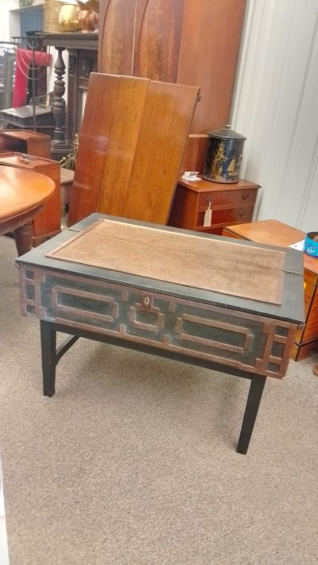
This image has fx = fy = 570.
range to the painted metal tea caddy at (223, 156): 3.63 m
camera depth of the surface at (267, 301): 2.23 m
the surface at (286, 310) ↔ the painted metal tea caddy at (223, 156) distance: 1.71 m
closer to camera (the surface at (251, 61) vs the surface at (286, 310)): The surface at (286, 310)
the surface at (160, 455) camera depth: 2.46 m
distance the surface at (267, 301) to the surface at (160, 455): 0.82 m
